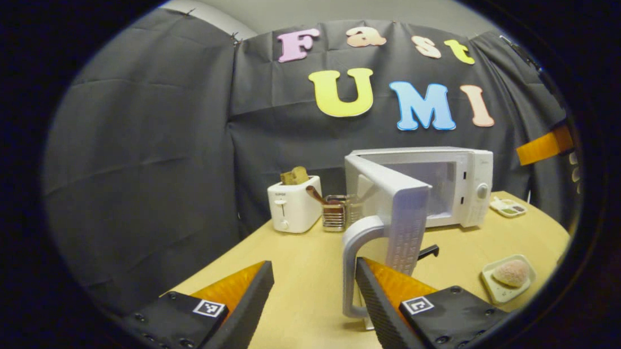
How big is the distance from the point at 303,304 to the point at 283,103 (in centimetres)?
97.5

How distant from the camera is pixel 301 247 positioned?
0.48 meters

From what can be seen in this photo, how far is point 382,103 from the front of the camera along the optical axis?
83.1 centimetres

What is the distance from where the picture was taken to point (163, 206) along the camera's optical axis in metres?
0.57

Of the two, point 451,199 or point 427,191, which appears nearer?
point 427,191

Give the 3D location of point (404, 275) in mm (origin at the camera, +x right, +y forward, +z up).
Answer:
(67, 96, -81)

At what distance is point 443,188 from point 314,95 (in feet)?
2.58

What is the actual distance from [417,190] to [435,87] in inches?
42.68

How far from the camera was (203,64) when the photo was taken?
70.0 cm

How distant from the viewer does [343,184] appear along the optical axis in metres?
0.88

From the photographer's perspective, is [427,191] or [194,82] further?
[194,82]

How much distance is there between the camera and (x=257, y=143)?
0.93m

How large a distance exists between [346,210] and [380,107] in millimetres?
651

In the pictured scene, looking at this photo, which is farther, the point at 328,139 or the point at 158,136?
the point at 328,139

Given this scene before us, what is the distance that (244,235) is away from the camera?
3.286ft

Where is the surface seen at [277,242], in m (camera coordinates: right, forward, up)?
(-0.100, 0.514, -0.237)

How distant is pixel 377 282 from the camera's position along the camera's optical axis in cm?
9.5

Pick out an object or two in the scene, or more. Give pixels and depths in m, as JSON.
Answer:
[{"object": "door handle", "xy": [349, 267], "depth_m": 0.137}]
